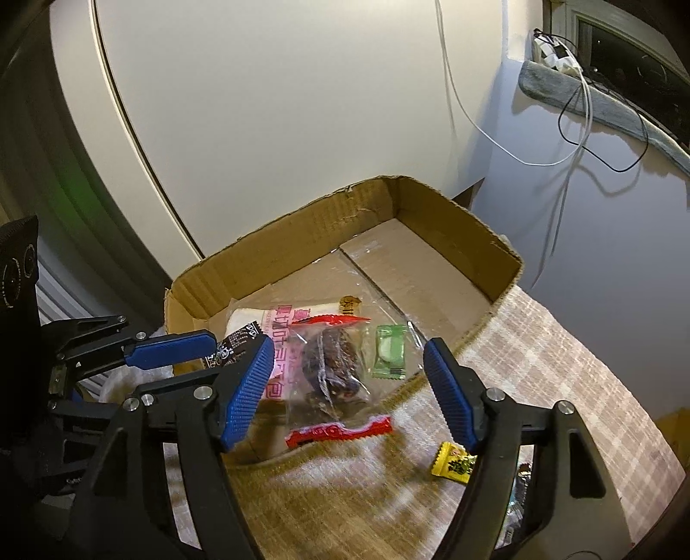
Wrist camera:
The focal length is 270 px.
The cardboard box at <450, 206> — depth (cm)? No need to be exact.
22 cm.
Does the gap between the lens and pixel <490, 190> exceed 30 cm? Write 1 for yes and 0 for no.
1
Of the checked cloth at <561, 366> and pixel <207, 242>, which is a longer way from the camera?
Pixel <207, 242>.
Find the distance between the yellow candy at <453, 463> and the camera. Report lengths in cm. No need to be exact.
14 cm.
From this vantage point, how far off is pixel <235, 472> (cm)? No need to be exact.
15 cm.
Which one's nearer, pixel <410, 452> or pixel <360, 264>?
Pixel <410, 452>.
What's the z-distance of pixel <434, 467> from the camera (cm)? No need to be exact.
14 cm.
